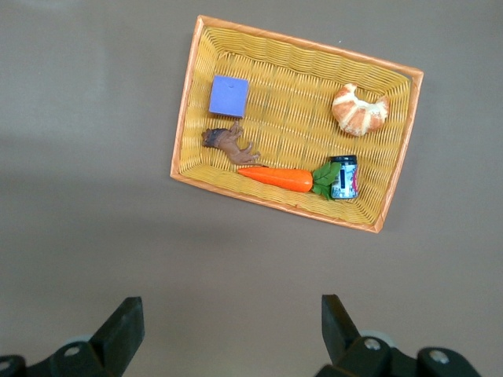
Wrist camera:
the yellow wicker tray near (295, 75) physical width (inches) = 15.4
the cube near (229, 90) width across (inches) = 2.3
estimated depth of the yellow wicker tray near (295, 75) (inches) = 22.3
